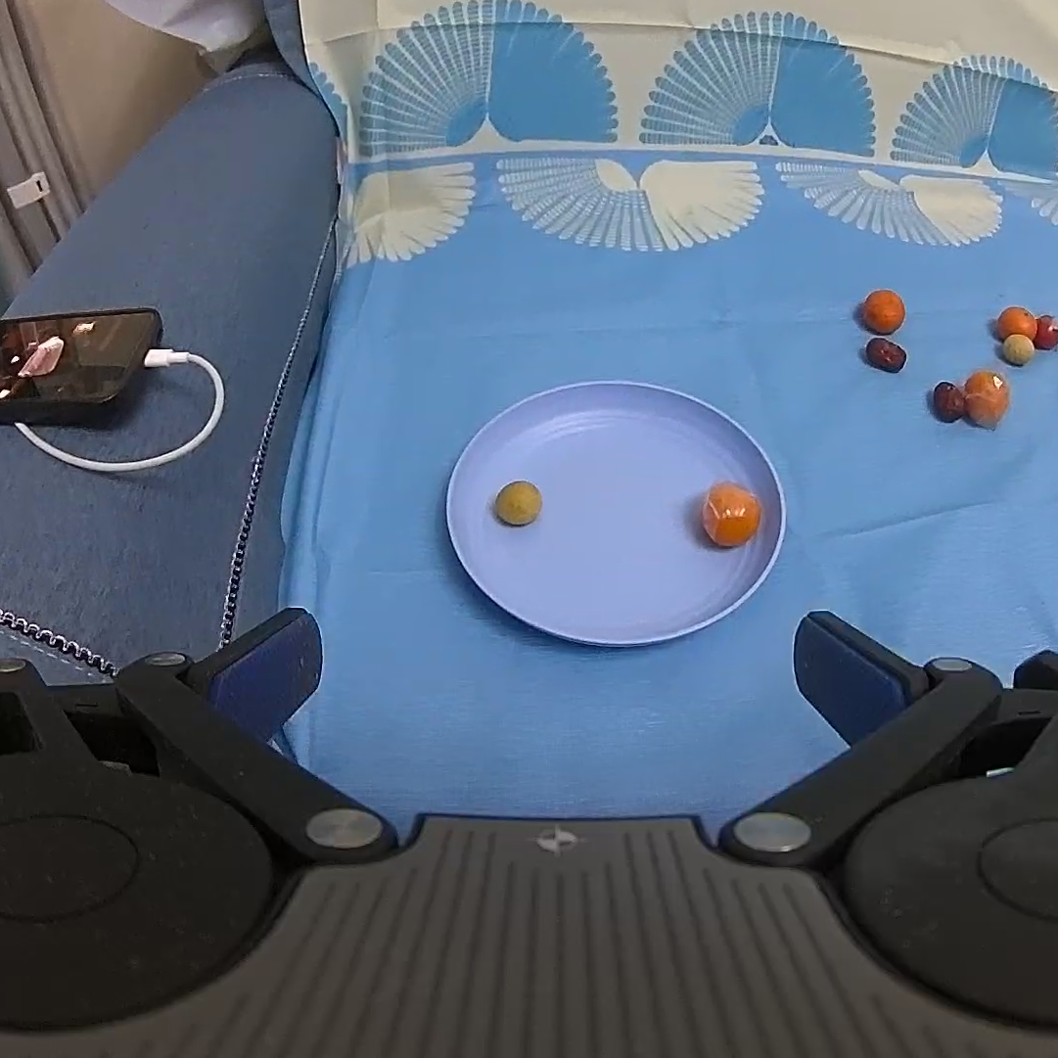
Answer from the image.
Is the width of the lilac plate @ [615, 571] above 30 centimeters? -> No
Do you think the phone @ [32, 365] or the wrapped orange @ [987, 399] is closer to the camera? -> phone
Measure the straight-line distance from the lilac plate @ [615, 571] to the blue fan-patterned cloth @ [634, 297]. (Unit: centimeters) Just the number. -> 27.5
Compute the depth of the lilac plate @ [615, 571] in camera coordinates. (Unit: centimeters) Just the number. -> 41.2
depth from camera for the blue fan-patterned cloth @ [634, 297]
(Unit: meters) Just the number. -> 0.604
